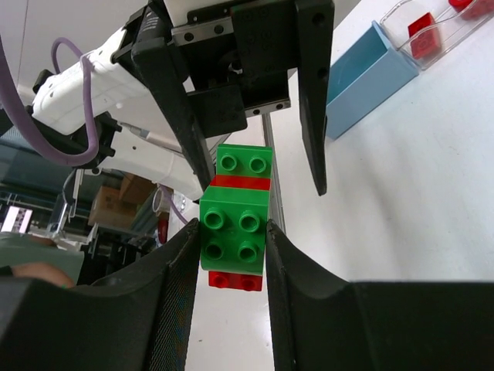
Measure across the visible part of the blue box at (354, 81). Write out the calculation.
Physical size ≈ 10.0 cm
Edges: (336, 61), (377, 106)
Size in pixels = √((377 − 336)² + (106 − 61)²) = 61 px
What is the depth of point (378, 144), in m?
0.464
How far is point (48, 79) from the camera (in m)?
0.402
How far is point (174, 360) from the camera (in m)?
0.090
